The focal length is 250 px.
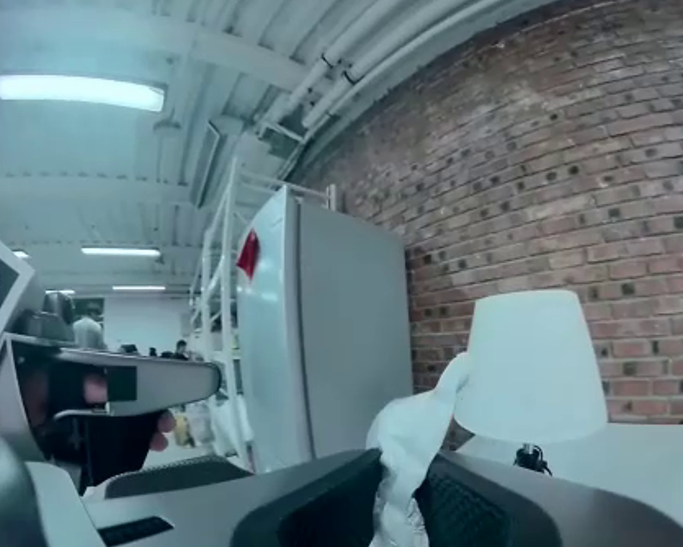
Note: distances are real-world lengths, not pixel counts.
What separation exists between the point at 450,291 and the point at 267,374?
2.423ft

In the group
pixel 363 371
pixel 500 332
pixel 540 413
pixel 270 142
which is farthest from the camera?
pixel 270 142

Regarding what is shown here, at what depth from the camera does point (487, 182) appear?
0.843 m

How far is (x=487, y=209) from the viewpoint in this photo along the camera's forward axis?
32.67 inches

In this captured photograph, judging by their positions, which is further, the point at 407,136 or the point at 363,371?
the point at 407,136

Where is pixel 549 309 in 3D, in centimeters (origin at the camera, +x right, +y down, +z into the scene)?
(22.8, 3.1, 21.0)

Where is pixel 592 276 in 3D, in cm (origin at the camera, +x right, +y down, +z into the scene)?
(72.7, -3.1, 50.4)

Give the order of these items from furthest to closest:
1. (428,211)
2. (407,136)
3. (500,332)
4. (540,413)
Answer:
(407,136)
(428,211)
(500,332)
(540,413)

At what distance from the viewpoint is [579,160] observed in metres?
0.570

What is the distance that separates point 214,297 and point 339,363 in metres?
1.332

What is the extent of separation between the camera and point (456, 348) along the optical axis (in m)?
0.851

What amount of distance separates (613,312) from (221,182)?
2941 mm

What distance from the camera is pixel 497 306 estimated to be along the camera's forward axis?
254mm

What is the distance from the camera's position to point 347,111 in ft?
5.614

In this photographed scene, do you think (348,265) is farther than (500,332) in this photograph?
Yes

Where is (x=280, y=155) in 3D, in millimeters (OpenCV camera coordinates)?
(-527, -977, 2082)

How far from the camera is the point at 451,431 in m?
0.795

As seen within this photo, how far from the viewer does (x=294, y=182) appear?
232.6cm

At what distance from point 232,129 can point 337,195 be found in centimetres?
106.0

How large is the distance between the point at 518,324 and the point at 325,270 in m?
0.623

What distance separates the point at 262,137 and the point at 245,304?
1.487 metres

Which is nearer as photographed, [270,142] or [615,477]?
[615,477]

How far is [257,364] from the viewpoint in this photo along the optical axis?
844 mm
